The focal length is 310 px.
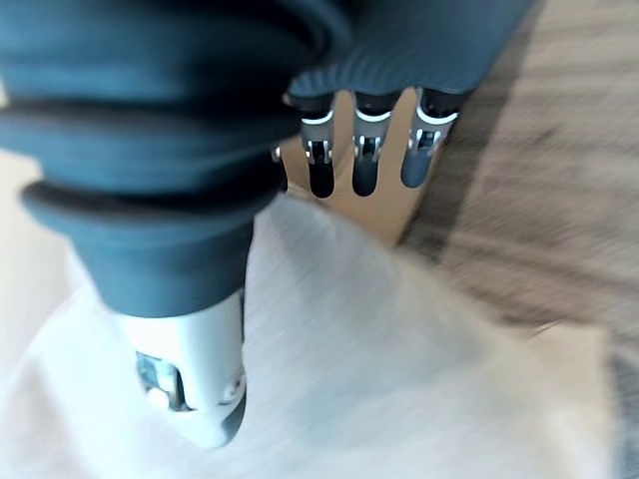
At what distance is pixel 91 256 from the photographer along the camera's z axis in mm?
50

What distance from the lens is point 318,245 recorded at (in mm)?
124

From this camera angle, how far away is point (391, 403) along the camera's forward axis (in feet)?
0.33

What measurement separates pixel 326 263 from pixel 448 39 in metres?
0.08

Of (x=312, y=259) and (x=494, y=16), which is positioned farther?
(x=312, y=259)

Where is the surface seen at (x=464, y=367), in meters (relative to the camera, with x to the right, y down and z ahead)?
(0.057, 0.041, 0.112)

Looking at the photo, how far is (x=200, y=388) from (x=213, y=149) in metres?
0.05

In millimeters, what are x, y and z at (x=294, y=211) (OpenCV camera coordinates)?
(-5, -23, 167)

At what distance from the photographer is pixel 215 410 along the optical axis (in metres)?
0.08

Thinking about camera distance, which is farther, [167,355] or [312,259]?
[312,259]

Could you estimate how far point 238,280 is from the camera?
6.5 cm

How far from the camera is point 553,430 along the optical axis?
0.412 feet

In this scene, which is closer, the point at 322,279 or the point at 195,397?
the point at 195,397

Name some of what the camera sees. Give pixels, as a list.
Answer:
- white cloth (399,349)

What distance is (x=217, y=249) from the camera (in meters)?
0.06

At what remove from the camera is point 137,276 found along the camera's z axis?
0.05 m

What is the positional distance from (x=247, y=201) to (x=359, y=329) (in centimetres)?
7.3
